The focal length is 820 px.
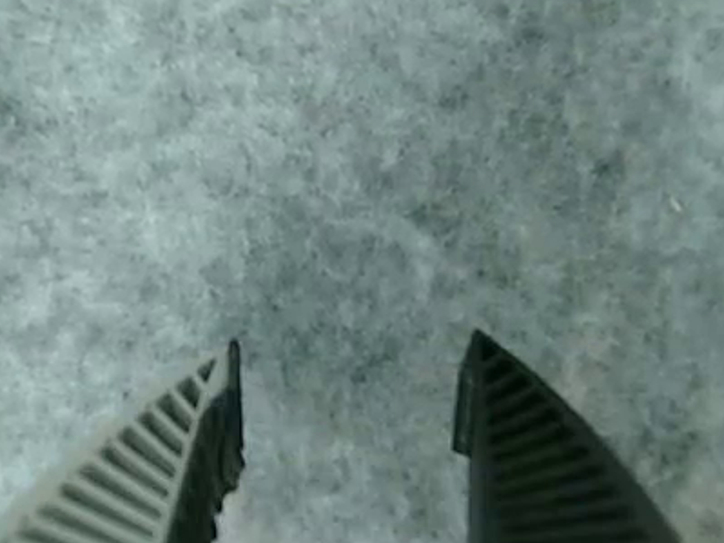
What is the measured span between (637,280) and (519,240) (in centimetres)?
2.2

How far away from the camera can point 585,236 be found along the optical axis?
0.14 metres

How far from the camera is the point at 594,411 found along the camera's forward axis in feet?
0.48

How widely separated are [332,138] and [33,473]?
0.07 metres

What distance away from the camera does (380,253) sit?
5.31 inches

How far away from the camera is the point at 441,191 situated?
5.32 inches

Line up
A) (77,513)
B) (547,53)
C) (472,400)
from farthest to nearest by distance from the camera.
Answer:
(547,53)
(472,400)
(77,513)

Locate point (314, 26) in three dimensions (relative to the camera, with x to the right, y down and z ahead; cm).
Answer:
(-0.7, -3.8, 12.8)

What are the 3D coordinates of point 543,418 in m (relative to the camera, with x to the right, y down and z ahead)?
(0.024, 0.019, 0.108)

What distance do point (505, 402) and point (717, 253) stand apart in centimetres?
5.7

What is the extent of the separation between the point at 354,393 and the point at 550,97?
0.06 meters

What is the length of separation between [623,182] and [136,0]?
0.275ft

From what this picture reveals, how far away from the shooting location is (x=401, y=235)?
0.443 ft

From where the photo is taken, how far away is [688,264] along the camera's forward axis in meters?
0.14

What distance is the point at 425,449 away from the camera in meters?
0.14

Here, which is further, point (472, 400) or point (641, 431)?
point (641, 431)

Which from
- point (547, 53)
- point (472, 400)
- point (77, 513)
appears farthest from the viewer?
point (547, 53)

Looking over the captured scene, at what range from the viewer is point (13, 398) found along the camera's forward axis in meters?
0.13

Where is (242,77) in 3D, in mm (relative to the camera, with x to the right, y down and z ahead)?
(-19, -30, 127)

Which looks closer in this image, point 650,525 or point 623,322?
point 650,525

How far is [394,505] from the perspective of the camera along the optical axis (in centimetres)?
14.2

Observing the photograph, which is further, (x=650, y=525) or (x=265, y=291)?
(x=265, y=291)

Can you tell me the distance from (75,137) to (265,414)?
0.177 feet
